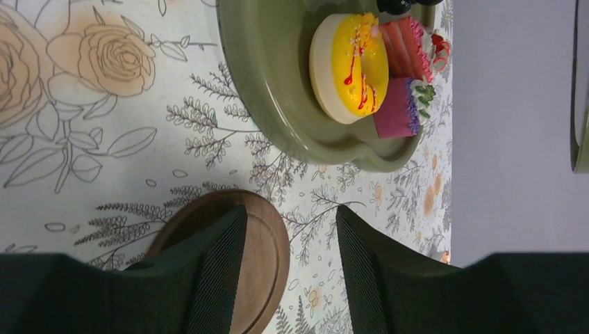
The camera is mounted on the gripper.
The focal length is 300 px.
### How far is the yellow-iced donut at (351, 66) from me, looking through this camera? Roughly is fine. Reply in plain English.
17 centimeters or so.

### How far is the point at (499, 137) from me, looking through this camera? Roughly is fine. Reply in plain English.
48 centimeters or so.

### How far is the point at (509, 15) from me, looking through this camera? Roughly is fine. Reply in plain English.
43 centimeters or so.

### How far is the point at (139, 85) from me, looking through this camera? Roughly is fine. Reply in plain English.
12 centimeters or so.

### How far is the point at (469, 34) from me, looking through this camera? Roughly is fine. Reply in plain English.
47 centimeters or so.

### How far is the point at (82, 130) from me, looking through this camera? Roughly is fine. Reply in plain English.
10 centimeters or so.

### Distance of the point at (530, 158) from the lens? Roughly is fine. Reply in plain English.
I'd say 47 centimeters.

